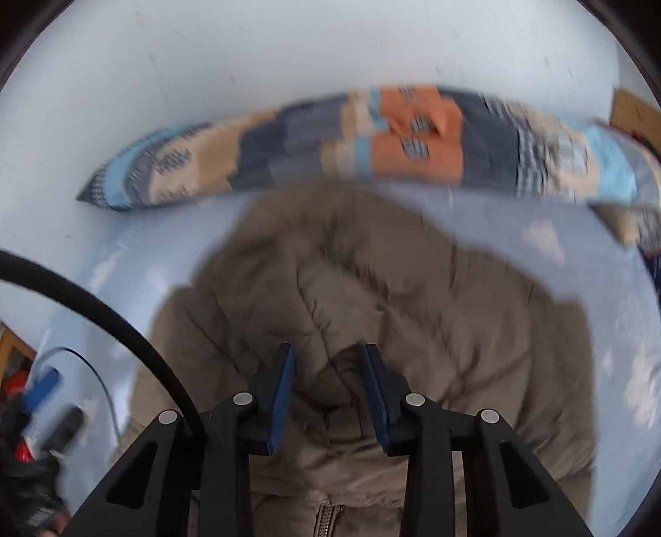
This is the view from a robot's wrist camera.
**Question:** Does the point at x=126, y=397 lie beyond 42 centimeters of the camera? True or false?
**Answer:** false

